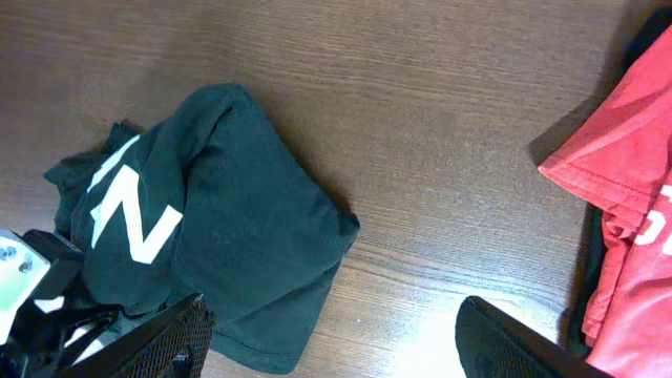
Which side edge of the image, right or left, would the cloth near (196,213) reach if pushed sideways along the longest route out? right
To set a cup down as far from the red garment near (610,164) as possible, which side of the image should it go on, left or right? left
